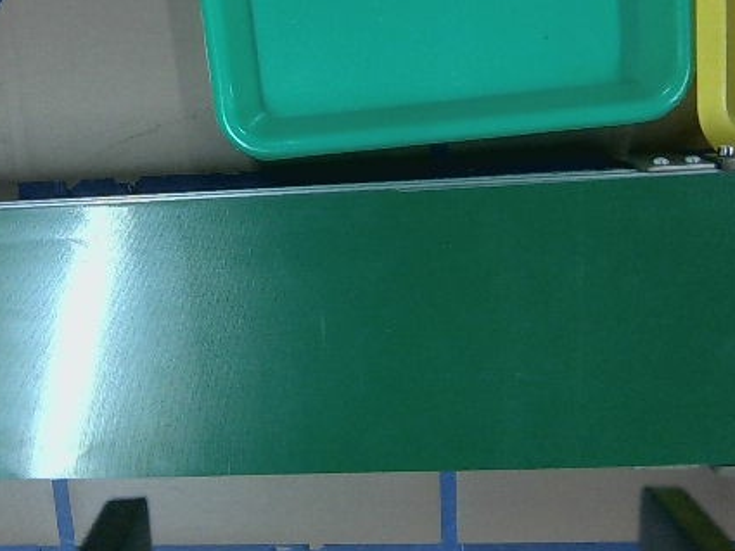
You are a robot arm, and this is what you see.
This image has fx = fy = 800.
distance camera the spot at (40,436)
About 42.8 centimetres.
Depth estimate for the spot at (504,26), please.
Looks like 43.2 centimetres.
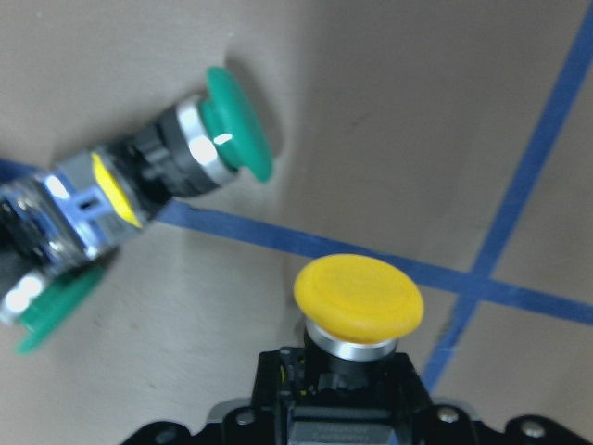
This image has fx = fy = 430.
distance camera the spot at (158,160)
About 12.4 centimetres.
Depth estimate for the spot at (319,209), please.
Looks like 16.6 centimetres.
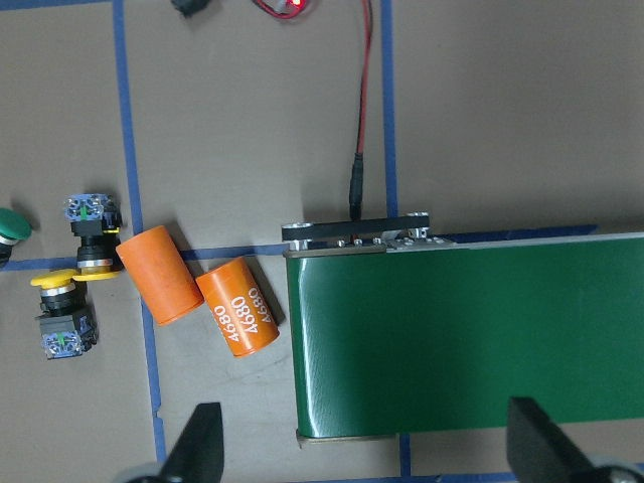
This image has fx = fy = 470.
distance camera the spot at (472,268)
About 36.4 centimetres.
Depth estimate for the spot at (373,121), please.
Looks like 42.5 centimetres.
